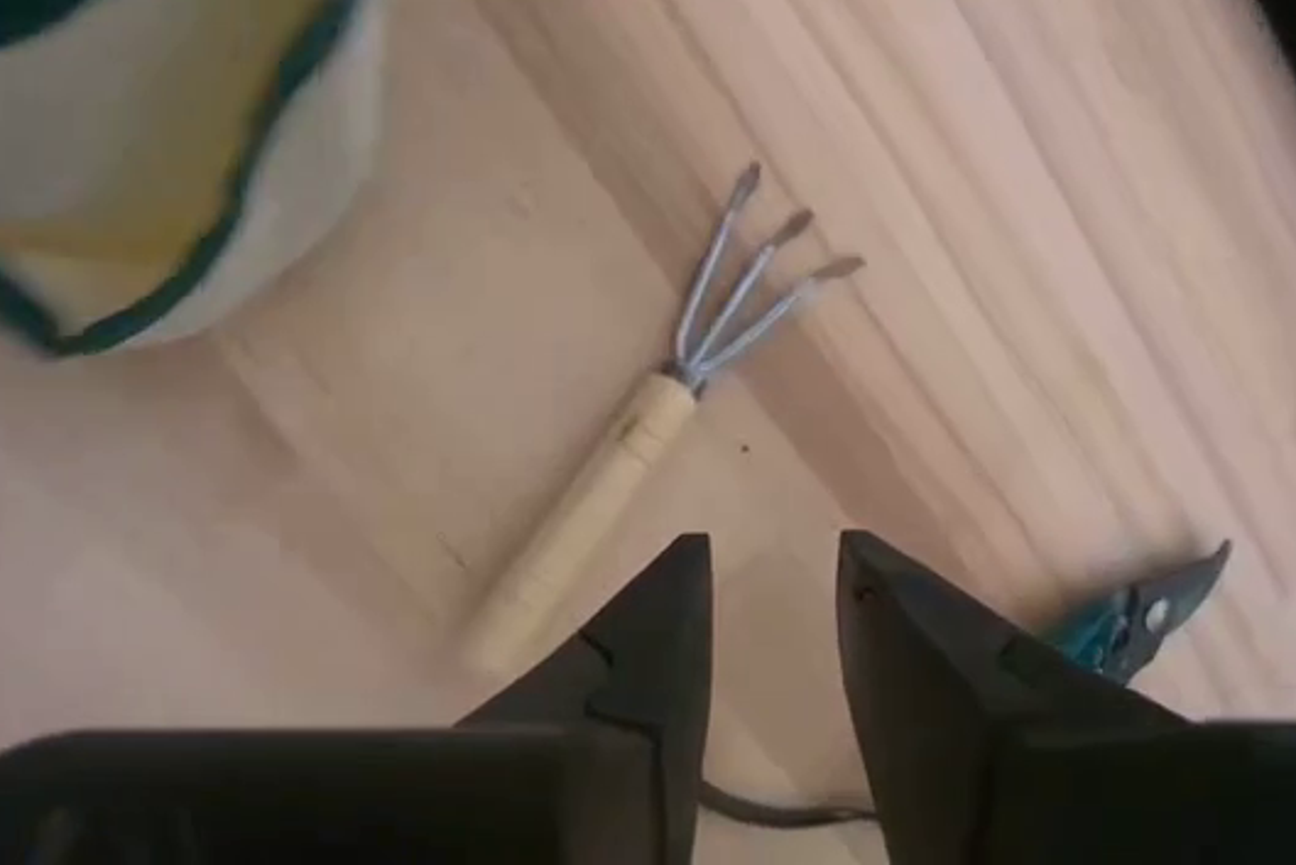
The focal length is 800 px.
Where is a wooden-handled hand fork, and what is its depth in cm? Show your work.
Location: (540, 579)
Opposite edges: (493, 585), (809, 210)
Span in pixels = sqrt((809 - 493)**2 + (585 - 210)**2) = 490 px
Physical span ~ 14.9 cm
Depth = focal length * physical span / span in pixels = 800 * 14.9 / 490 = 24.3 cm
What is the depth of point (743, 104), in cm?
24.6
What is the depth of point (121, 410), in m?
0.191
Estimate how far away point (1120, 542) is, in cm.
29.8
